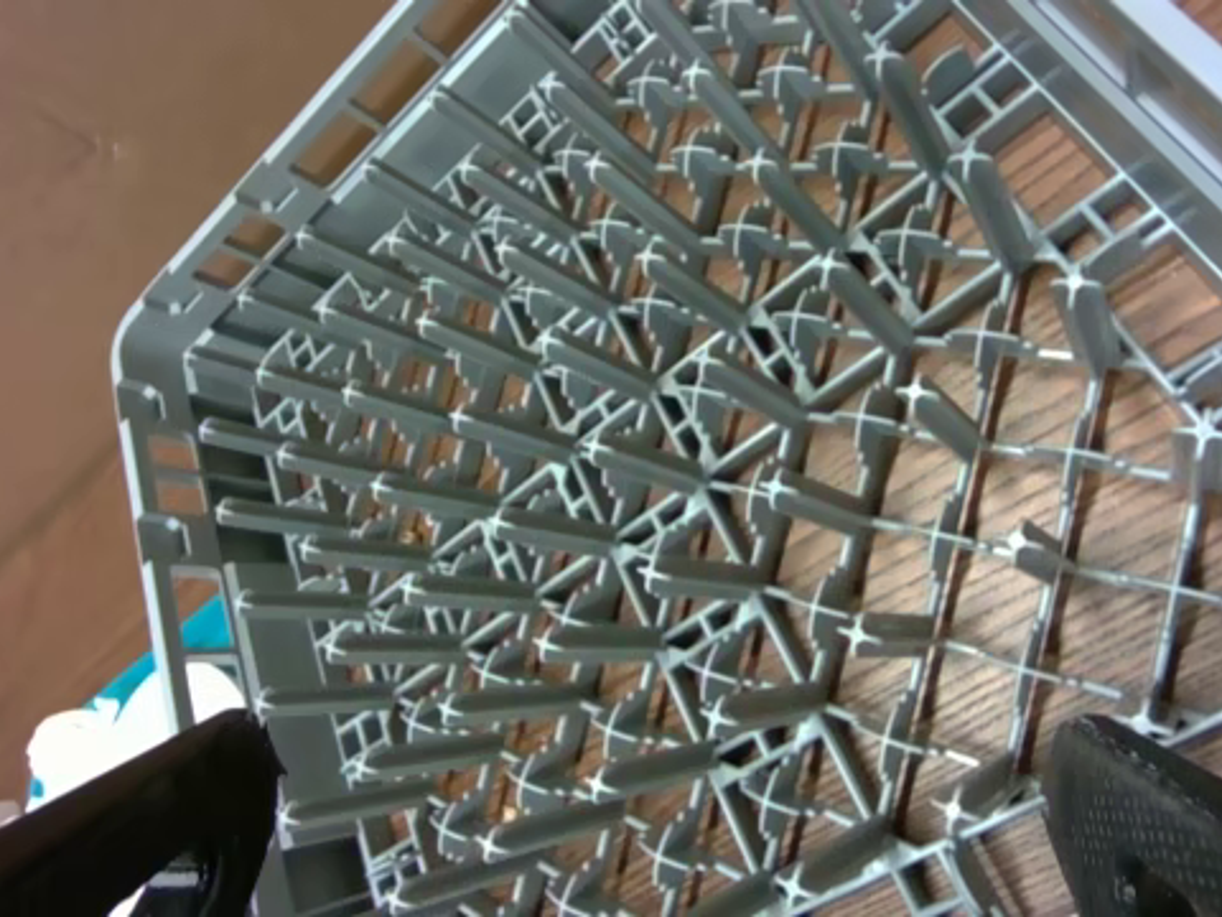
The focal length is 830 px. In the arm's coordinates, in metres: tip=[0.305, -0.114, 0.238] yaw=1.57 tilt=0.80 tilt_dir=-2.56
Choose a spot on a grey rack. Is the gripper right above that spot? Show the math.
Grey rack: pixel (454, 368)
Where the gripper would land: (988, 679)
Error right in the image ≈ -0.271 m
Error up in the image ≈ 0.160 m
Image right, in the arm's axes = (cos(yaw), sin(yaw)) = (cos(1.57), sin(1.57)) = (0.001, 1.000)
Image up, in the arm's axes = (-sin(yaw), cos(yaw)) = (-1.000, 0.001)
Move = error right * image right + error up * image up = -0.271 * (0.001, 1.000) + 0.160 * (-1.000, 0.001) = (-0.160, -0.271) m
Goal = tip + move = (0.305, -0.114) + (-0.160, -0.271) = (0.145, -0.385) m
Distance to move = sqrt((-0.160)^2 + (-0.271)^2) = 0.315 m
Lined up (within 0.02 m)? 0.315 >= 0.02, so no
